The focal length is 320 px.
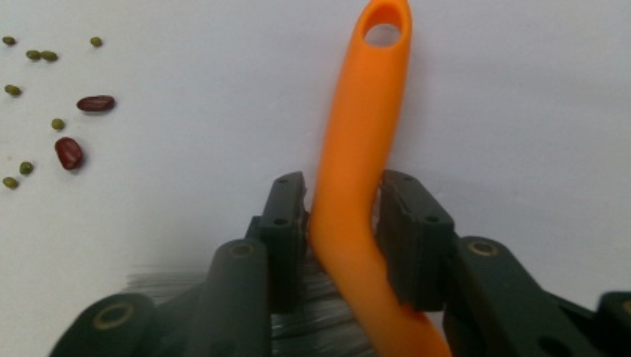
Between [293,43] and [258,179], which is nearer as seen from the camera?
[258,179]

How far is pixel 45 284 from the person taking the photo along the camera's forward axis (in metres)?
0.110

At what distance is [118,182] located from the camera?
0.124 metres

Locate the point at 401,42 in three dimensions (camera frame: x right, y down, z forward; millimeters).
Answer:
(27, -43, 102)

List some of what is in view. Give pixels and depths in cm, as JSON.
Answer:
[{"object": "brush", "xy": [357, 149], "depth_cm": 9.0}]

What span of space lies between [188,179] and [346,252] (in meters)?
0.071

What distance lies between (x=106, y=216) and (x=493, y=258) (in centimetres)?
12.5

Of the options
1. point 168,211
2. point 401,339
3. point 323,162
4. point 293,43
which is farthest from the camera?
point 293,43

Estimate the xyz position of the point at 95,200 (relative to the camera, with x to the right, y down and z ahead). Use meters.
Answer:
(-0.083, 0.008, 0.122)

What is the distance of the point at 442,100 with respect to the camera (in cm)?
13.0

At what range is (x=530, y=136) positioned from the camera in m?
0.121

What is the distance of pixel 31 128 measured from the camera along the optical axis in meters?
0.137

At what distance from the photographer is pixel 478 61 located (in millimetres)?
136

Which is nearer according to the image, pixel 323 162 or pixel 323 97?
pixel 323 162

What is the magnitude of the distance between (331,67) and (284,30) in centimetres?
3.1

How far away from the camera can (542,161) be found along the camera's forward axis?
11.7 cm

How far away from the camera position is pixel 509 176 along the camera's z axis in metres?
0.115

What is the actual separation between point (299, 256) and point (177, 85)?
10.4 cm
